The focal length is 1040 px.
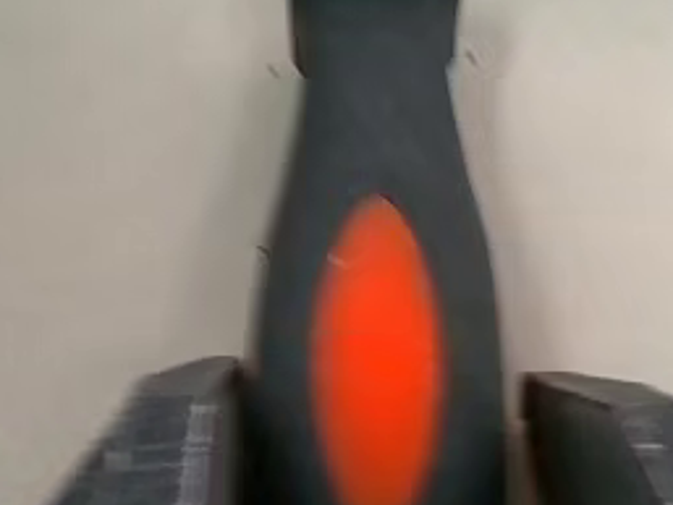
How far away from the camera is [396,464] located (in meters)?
0.089

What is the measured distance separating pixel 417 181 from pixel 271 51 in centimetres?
4.0

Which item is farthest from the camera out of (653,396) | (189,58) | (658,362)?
(189,58)

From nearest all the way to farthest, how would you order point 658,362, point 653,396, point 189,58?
point 653,396 < point 658,362 < point 189,58

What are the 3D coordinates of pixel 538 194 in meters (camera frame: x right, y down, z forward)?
(0.024, -0.007, 0.123)

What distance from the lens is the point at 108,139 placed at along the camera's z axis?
12.7 cm

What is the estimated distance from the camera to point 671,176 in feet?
0.407

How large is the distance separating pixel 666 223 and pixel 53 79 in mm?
76

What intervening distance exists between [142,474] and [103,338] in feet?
0.128

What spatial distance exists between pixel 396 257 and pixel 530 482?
1.02 inches

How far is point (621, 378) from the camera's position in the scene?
0.364 feet

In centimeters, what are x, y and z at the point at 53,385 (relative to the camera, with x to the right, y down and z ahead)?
(-3.0, 1.4, 10.9)

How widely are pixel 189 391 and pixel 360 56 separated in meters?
0.043

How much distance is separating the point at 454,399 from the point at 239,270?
0.035 meters

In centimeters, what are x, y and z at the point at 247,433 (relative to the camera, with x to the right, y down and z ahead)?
(-0.8, 1.7, 9.4)

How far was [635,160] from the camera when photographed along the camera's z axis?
125mm

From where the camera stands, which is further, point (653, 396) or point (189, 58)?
point (189, 58)

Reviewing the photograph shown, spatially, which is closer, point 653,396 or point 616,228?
point 653,396

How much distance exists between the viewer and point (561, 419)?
9.2cm

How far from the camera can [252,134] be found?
0.128 m

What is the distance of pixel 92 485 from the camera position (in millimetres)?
74

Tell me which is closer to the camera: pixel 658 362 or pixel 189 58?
pixel 658 362

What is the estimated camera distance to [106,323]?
4.46 inches
